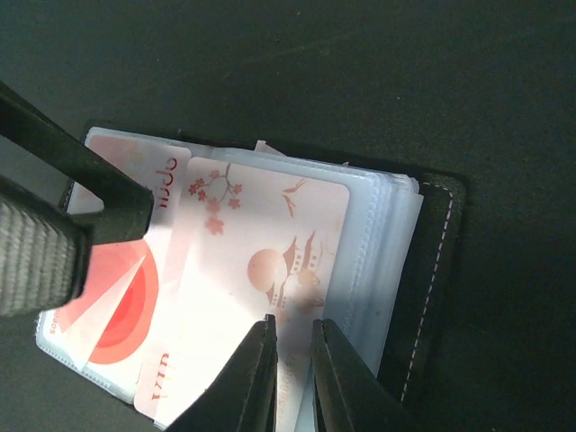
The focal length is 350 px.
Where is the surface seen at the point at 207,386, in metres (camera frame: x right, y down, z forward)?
(-0.024, 0.053, 0.109)

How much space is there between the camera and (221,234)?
0.112 meters

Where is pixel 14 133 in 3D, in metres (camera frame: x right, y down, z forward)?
(-0.079, -0.024, 0.102)

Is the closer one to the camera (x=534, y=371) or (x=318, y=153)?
(x=534, y=371)

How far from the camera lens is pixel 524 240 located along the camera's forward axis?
9.0 centimetres

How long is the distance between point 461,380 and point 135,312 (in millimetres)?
106

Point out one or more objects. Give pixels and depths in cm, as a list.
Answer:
- black card holder [434,270]: 9.7 cm
- pagoda [261,261]: 10.5 cm

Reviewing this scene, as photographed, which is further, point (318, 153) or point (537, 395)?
point (318, 153)

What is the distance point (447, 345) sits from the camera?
94mm

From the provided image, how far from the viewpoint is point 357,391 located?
0.198 feet

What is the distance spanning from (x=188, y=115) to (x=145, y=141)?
0.78 inches

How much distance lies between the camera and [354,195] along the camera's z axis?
0.314 feet

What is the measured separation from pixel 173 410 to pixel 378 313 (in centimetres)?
7.4

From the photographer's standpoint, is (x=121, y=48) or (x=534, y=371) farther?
(x=121, y=48)

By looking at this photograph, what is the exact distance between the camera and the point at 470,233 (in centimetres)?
9.5

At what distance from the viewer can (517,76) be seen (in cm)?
9.5

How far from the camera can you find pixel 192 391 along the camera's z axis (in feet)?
0.363

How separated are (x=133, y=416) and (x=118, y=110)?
12.7 centimetres
